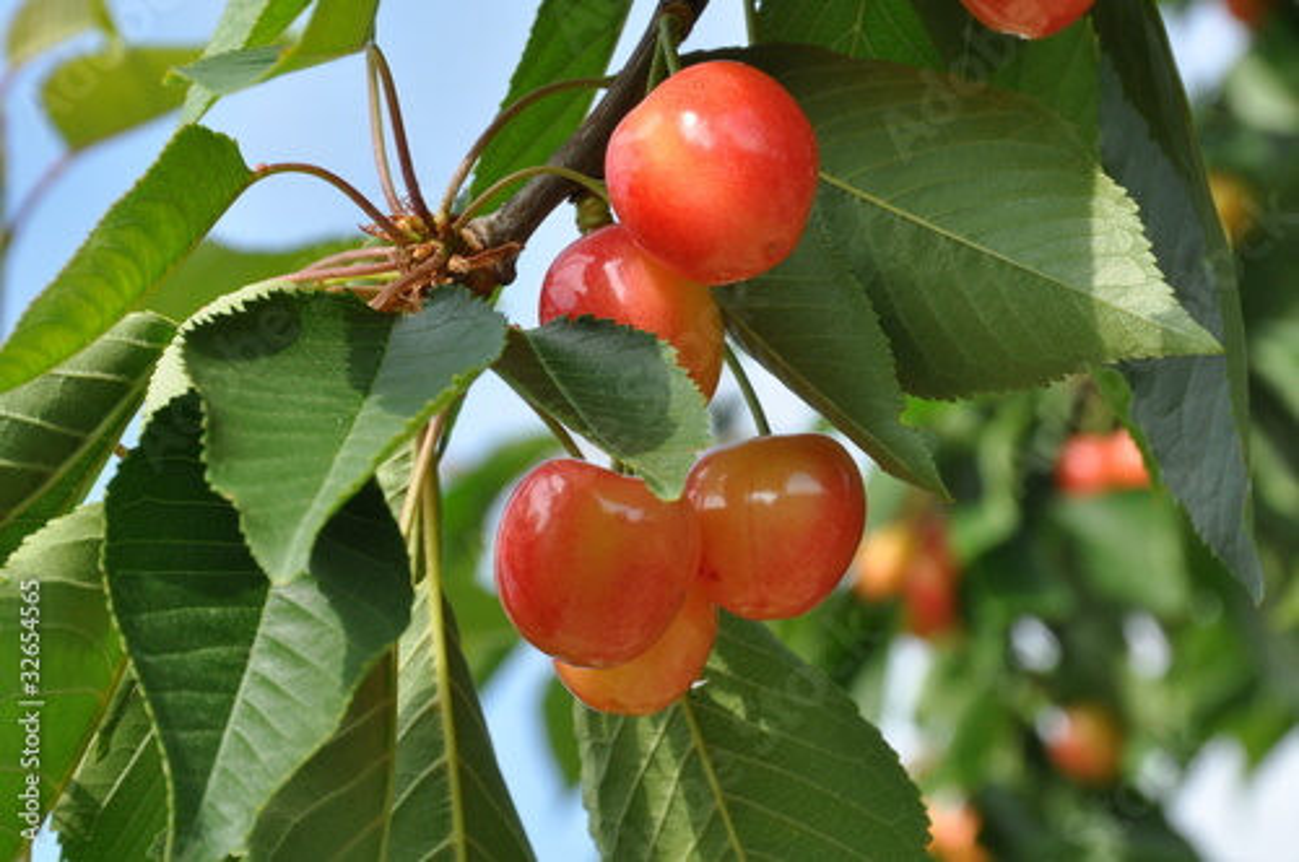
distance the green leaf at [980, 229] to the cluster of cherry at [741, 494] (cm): 3.9
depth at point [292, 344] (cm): 24.5
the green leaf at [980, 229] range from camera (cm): 27.3
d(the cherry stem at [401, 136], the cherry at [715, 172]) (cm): 5.0
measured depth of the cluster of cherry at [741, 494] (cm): 27.4
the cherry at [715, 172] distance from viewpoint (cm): 25.2
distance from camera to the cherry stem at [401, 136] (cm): 28.7
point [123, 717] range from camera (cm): 29.2
